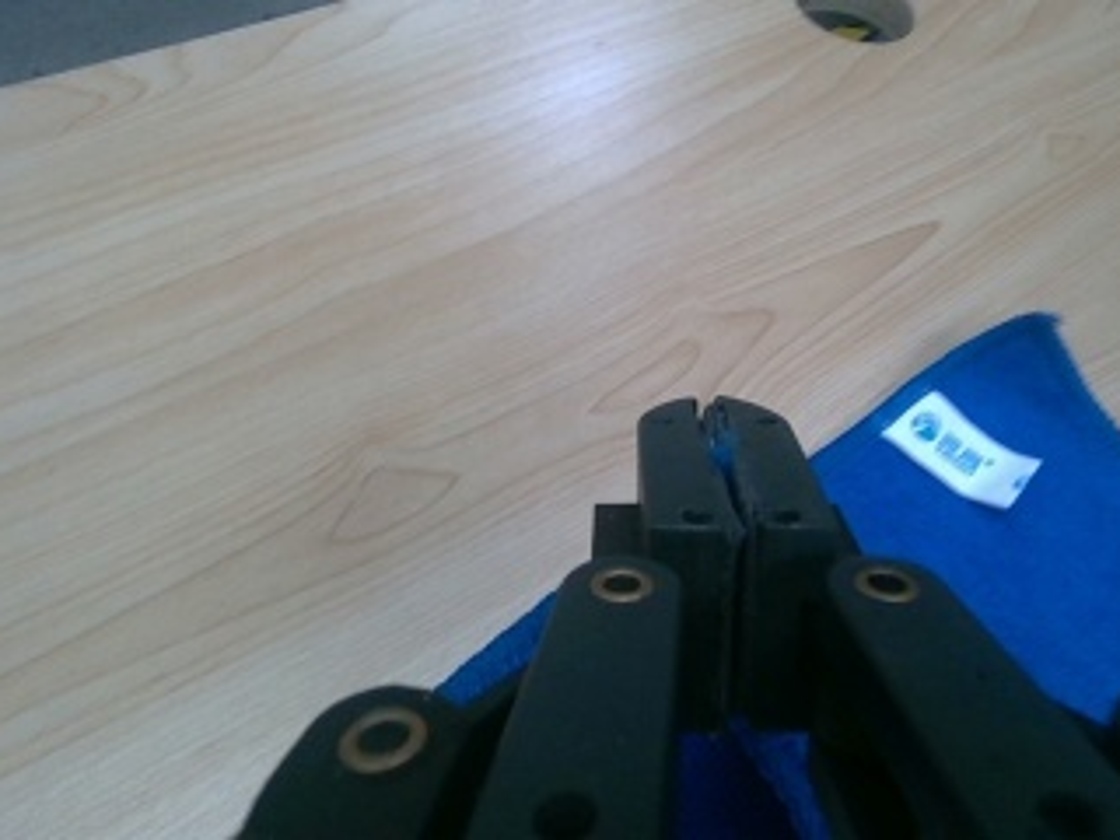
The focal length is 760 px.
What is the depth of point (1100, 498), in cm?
19.3
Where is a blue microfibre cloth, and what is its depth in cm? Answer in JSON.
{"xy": [1118, 593], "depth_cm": 18.1}
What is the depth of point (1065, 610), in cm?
17.7
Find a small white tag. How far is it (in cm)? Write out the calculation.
Pixel: (978, 467)
Opposite edges: (904, 413), (1020, 492)
Size in the image = √((1020 − 904)² + (492 − 413)²) = 140 px
True size ≈ 3.4 cm
Distance from the camera = focal length × true size ÷ size in the image = 760 × 3.4 ÷ 140 = 18.5 cm
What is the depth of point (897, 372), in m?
0.210
